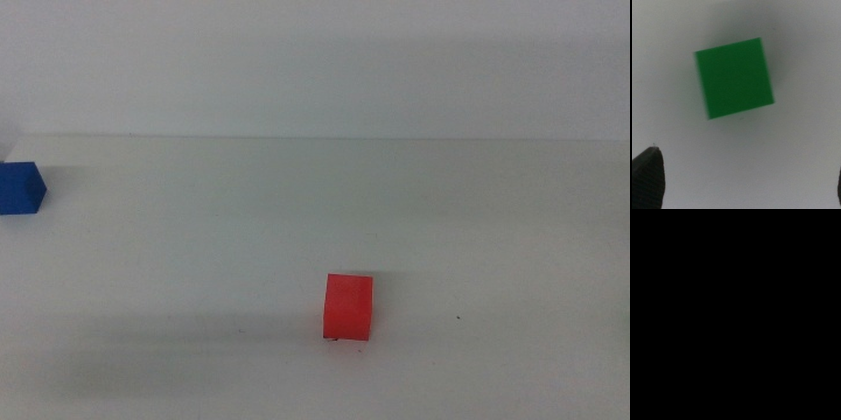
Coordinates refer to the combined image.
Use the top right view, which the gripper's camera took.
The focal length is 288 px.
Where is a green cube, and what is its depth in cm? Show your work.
Location: (734, 77)
Edges: (727, 44), (742, 111)
Size in the image = √((742 − 727)² + (111 − 44)²) = 69 px
Real size ≈ 4.8 cm
Distance = focal length × real size / size in the image = 288 × 4.8 / 69 = 20.0 cm
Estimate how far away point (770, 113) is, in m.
0.26
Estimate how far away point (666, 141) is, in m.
0.25
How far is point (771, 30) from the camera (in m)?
0.26
